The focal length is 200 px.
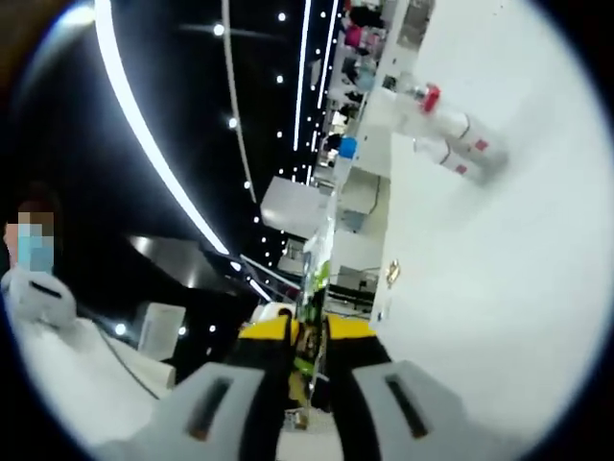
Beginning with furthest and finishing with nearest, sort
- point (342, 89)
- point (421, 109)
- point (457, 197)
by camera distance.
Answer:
point (342, 89), point (457, 197), point (421, 109)

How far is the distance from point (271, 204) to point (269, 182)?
28.29 inches

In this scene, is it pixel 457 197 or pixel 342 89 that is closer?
pixel 457 197

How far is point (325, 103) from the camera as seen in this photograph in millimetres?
5111

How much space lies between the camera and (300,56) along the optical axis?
3474mm

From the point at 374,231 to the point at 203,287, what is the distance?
280.3cm

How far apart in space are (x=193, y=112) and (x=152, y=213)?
4.597 ft

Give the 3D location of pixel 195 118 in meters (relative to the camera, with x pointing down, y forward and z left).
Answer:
(-1.462, 2.090, 1.510)

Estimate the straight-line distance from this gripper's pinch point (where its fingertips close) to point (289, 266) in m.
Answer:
5.601

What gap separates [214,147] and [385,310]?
320.2 centimetres

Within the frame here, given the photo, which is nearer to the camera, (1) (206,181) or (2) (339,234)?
(2) (339,234)

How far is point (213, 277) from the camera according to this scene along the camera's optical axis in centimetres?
73.0

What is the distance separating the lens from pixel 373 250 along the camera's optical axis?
203.3 centimetres

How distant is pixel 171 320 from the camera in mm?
2093

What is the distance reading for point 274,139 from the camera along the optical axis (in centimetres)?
449.5

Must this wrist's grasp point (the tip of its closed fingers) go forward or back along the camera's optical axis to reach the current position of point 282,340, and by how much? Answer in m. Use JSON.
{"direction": "back", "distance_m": 0.048}

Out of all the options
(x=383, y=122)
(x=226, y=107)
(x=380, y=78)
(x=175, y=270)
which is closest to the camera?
(x=383, y=122)

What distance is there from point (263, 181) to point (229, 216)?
4.361ft

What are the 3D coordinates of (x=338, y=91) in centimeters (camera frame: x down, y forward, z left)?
(-383.5, 468.8, -84.5)

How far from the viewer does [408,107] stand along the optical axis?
0.656ft

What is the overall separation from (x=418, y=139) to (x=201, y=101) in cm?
287.8

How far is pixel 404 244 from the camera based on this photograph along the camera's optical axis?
1.447 ft

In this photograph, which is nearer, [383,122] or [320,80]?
[383,122]

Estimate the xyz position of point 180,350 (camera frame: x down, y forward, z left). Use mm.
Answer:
(2485, 2911, 2588)

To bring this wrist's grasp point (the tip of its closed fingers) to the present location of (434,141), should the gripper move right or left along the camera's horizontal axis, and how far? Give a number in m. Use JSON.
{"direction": "right", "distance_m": 0.145}

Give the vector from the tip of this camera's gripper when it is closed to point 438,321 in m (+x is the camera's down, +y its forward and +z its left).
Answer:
(0.079, 0.094, -0.177)

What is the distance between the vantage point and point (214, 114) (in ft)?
7.862
